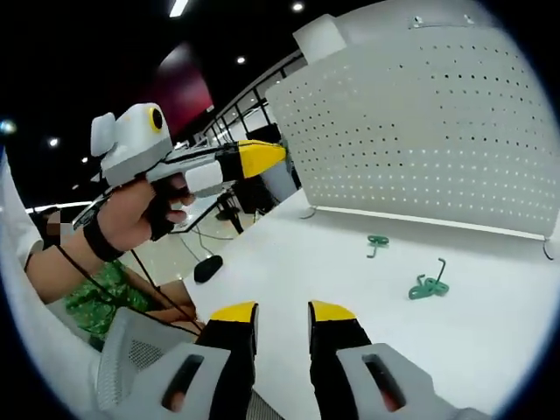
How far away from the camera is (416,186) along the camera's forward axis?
0.290 metres

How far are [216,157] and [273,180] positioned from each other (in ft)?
7.906

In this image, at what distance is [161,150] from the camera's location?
0.470 feet

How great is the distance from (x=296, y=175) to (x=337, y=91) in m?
2.062

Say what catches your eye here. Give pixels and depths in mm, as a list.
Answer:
- mounting plate (429, 140): 223 mm
- bench (289, 272): 363 mm

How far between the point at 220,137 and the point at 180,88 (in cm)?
582.9

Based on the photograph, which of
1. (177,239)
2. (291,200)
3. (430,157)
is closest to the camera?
(430,157)

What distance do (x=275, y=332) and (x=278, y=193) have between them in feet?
7.806

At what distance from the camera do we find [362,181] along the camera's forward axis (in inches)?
15.07

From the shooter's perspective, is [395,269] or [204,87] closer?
[395,269]

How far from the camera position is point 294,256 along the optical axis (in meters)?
0.402

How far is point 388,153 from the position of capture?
11.79 inches

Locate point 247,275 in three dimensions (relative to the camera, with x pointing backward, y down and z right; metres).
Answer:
(-0.403, 0.134, -0.082)

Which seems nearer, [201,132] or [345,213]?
[345,213]

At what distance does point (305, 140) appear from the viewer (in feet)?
1.410

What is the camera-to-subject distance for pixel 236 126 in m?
4.967

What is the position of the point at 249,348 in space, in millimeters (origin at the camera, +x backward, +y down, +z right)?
(-59, 53, -13)

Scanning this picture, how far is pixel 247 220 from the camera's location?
2.804 m
